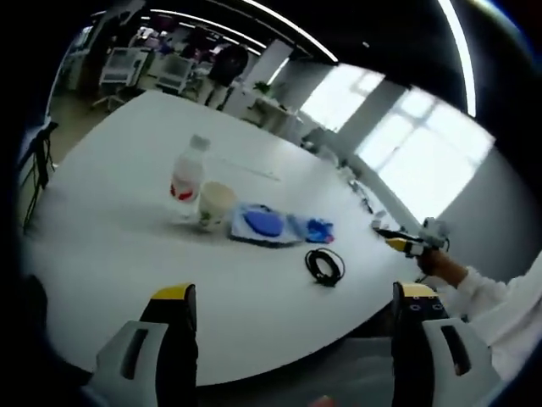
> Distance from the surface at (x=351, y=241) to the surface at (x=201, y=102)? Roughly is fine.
approx 285 cm
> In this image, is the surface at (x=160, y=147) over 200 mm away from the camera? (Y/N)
Y
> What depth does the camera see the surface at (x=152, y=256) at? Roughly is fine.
The camera is 22 cm from the surface at (x=152, y=256).
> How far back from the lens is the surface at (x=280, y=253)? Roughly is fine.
About 41 cm from the camera.
